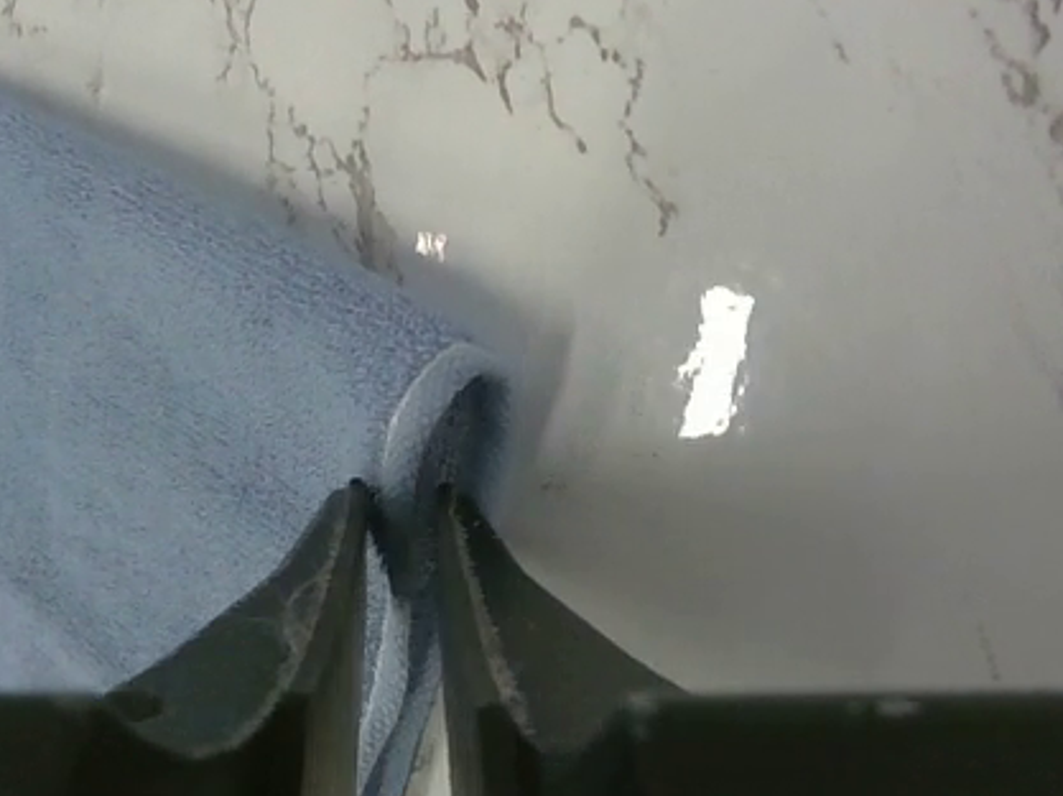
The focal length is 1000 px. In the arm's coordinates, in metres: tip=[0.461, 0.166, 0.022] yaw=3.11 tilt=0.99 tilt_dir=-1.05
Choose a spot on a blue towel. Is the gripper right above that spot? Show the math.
Blue towel: at (75, 389)
Where the gripper would land: (400, 516)
Gap right in the image ≈ -0.091 m
Gap up in the image ≈ 0.015 m
Image right, in the arm's axes = (cos(yaw), sin(yaw)) = (cos(3.11), sin(3.11)) = (-1.000, 0.032)
Image up, in the arm's axes = (-sin(yaw), cos(yaw)) = (-0.032, -1.000)
Move = gap right × image right + gap up × image up = -0.091 × (-1.000, 0.032) + 0.015 × (-0.032, -1.000) = (0.091, -0.018) m
Goal = tip + move = (0.461, 0.166) + (0.091, -0.018) = (0.552, 0.148) m
Distance to move = √(0.091² + (-0.018)²) = 0.093 m
Lined up (within 0.02 m)? 0.093 ≥ 0.02, so no
